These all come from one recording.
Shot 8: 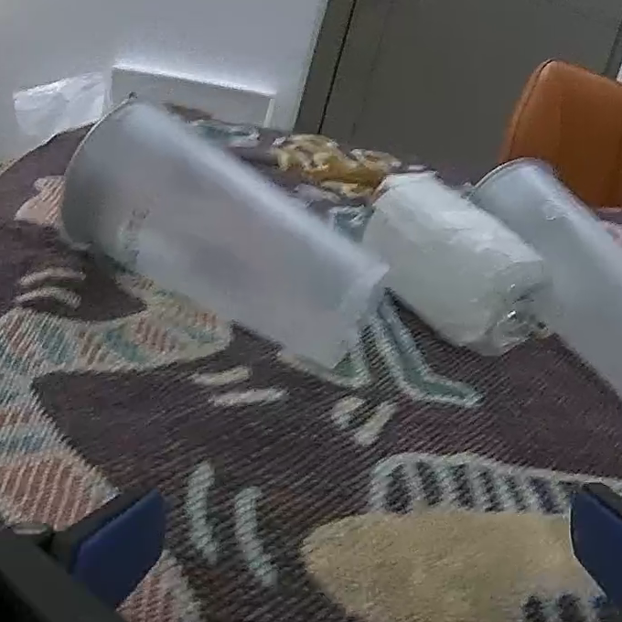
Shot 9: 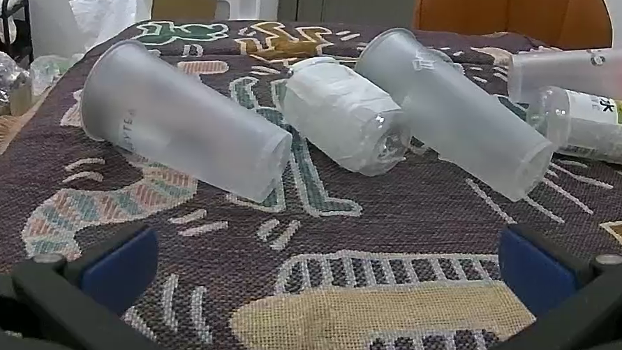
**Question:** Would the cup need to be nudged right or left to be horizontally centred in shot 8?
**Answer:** left

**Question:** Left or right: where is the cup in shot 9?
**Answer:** left

